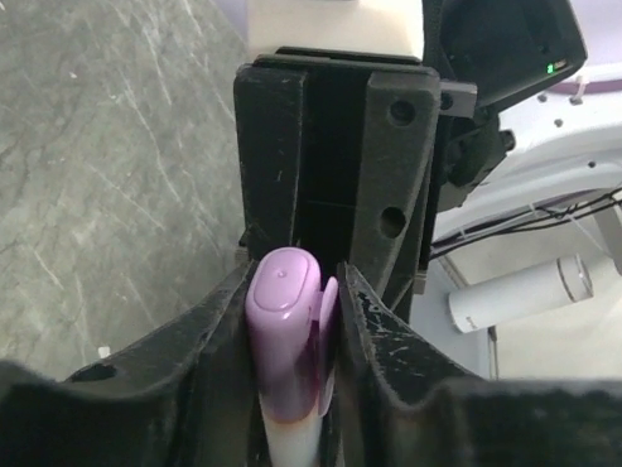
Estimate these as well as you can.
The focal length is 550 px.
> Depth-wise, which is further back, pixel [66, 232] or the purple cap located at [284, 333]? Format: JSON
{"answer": "pixel [66, 232]"}
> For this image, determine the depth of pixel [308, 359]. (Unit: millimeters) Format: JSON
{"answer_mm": 118}
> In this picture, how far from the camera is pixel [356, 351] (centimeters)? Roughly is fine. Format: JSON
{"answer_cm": 9}
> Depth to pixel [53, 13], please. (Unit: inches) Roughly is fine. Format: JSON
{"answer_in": 17}
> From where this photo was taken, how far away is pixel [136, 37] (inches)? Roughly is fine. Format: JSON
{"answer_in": 20}
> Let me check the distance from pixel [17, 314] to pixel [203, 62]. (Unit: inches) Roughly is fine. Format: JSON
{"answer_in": 13}
